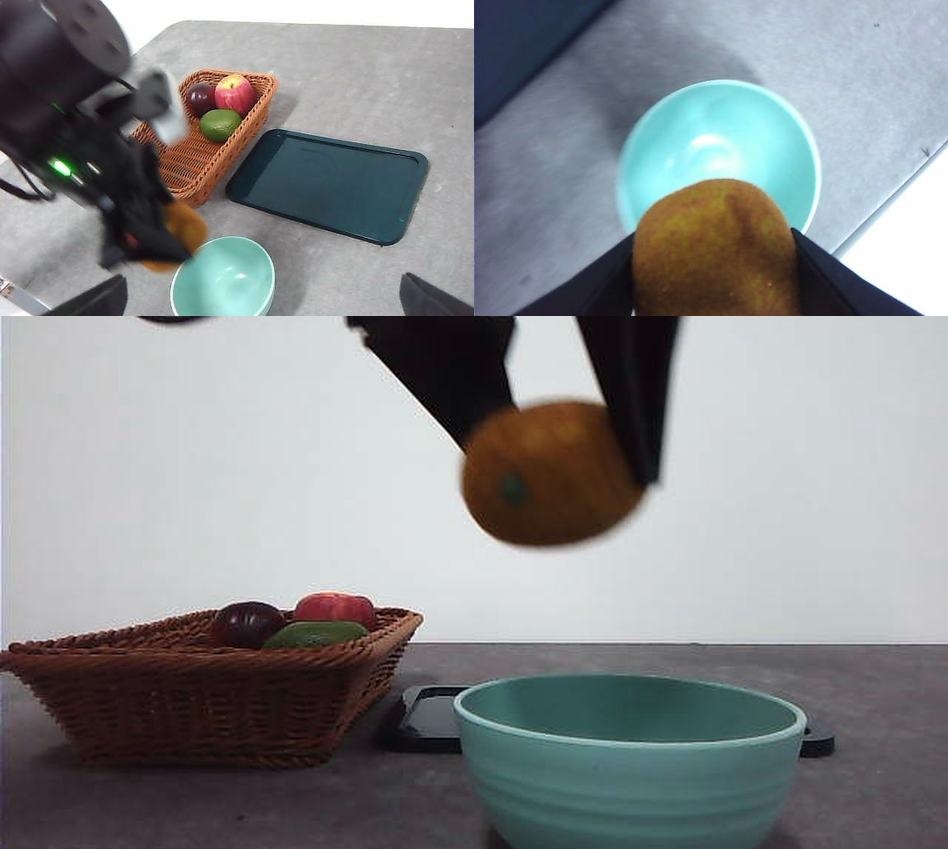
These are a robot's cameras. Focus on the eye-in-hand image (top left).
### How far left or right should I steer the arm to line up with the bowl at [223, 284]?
Just about 2.0 inches left.

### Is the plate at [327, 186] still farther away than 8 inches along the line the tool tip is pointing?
Yes

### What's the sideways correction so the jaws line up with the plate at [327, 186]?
Roughly 3.6 inches right for the plate at [327, 186].

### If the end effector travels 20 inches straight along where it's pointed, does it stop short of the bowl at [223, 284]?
No

